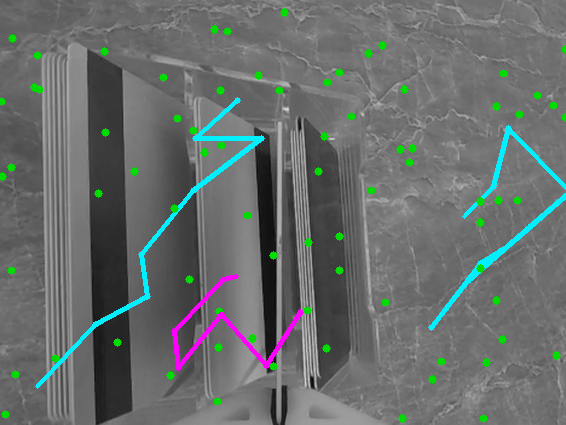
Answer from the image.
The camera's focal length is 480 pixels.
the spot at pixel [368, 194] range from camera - 22.4 centimeters
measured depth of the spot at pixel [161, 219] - 13.2 centimeters
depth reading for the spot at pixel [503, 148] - 26.2 centimeters
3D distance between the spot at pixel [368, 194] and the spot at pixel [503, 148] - 9.3 centimeters
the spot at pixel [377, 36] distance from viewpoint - 23.9 centimeters
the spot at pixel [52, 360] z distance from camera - 10.1 centimeters
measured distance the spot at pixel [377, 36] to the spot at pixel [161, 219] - 16.0 centimeters
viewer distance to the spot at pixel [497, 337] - 24.2 centimeters
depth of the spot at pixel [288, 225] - 15.3 centimeters
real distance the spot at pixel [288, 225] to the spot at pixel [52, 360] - 7.9 centimeters
